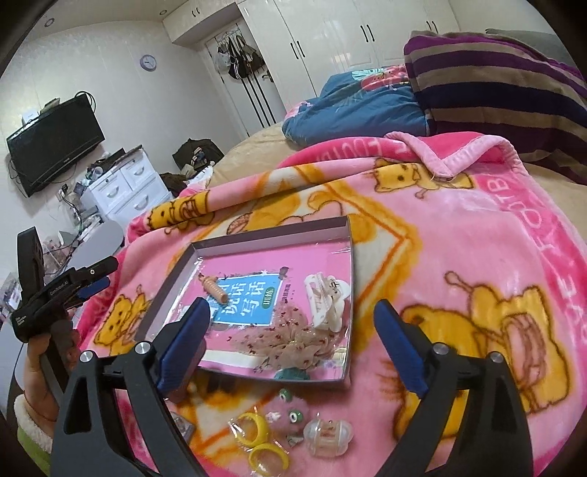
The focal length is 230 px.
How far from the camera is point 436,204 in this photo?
30.5 cm

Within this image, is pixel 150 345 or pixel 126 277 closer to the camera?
pixel 150 345

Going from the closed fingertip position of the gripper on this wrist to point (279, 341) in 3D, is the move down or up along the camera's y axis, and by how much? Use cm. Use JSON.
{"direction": "down", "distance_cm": 6.2}

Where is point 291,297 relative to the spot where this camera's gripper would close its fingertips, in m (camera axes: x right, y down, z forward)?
(-0.002, 0.034, 0.152)

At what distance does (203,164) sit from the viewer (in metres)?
1.980

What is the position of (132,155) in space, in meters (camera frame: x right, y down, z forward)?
(-1.133, -0.616, 1.213)

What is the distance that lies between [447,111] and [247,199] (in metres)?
0.525

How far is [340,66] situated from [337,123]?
6.855ft

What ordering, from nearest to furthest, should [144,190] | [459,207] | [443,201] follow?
[459,207]
[443,201]
[144,190]

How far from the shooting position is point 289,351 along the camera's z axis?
0.618ft

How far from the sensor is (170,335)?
0.079 m

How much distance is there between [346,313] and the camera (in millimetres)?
230

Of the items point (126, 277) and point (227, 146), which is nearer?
point (126, 277)

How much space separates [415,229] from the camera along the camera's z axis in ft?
0.951

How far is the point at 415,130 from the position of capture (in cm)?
44.7

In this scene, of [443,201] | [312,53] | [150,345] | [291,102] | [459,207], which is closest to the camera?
[150,345]

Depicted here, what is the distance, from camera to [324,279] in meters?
0.238

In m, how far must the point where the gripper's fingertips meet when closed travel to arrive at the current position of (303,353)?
0.084

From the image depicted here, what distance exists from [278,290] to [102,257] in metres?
1.247

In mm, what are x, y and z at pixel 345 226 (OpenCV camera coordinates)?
(78, -23, 327)

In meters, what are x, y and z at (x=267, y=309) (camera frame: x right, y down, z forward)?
(-0.032, 0.085, 0.278)

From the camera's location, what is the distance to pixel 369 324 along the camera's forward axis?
0.729ft

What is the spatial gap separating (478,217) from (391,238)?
145mm

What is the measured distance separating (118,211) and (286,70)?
2195 mm

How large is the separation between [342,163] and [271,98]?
9.576ft

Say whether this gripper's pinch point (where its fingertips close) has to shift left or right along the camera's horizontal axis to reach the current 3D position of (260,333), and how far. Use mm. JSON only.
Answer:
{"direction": "left", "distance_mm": 34}

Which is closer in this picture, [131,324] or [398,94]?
[131,324]
